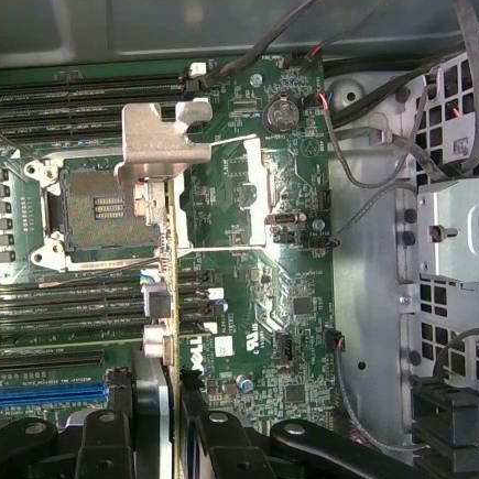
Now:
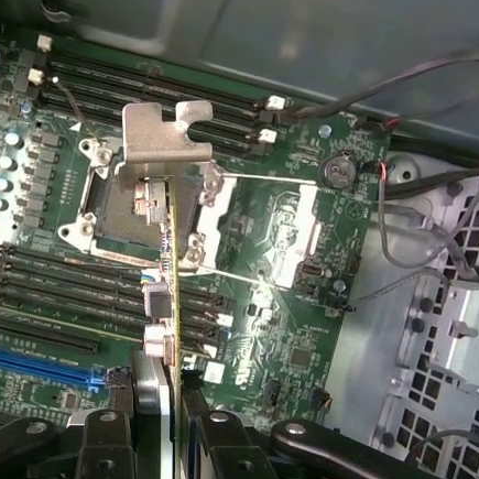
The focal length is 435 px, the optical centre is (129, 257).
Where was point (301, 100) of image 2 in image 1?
[222, 58]
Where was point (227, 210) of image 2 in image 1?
[185, 187]
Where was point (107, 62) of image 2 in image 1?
[25, 83]
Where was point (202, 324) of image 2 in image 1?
[196, 304]
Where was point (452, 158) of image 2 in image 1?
[391, 65]
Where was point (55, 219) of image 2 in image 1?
[25, 248]
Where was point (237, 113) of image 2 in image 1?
[165, 91]
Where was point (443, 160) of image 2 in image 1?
[383, 70]
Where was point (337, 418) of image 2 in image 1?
[358, 353]
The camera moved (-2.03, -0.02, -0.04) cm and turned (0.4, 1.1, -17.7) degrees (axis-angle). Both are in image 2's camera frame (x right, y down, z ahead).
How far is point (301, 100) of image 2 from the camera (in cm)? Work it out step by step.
In image 1: (222, 58)
Lens distortion: small
Corrected for the turn = (222, 58) rotated by (-0.4, -1.1, 17.7) degrees = (268, 99)
Disparity in x = 268 - 301 = -33 px
Pixels from centre = 268 - 129 = 139 px
Depth = (focal length * move right - pixels from centre * move ahead) / disparity = (435 * (-2.03) - 139 * (-0.04)) / (-33) = (-883.05 - (-5.56)) / (-33) = -877.49 / (-33) = 26.6 cm
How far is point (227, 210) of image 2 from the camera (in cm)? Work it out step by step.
In image 1: (185, 187)
Lens distortion: small
Corrected for the turn = (185, 187) rotated by (-0.4, -1.1, 17.7) degrees = (195, 209)
Disparity in x = 195 - 227 = -32 px
Pixels from centre = 195 - 129 = 66 px
Depth = (focal length * move right - pixels from centre * move ahead) / disparity = (435 * (-2.03) - 66 * (-0.04)) / (-32) = (-883.05 - (-2.64)) / (-32) = -880.41 / (-32) = 27.5 cm
